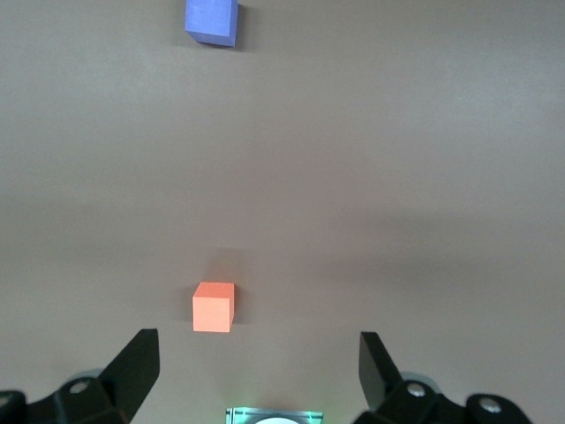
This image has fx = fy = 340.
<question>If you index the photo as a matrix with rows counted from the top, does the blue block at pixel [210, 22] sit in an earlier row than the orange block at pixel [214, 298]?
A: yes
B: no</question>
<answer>A</answer>
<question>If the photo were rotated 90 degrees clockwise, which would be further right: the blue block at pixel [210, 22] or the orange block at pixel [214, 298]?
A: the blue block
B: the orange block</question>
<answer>A</answer>
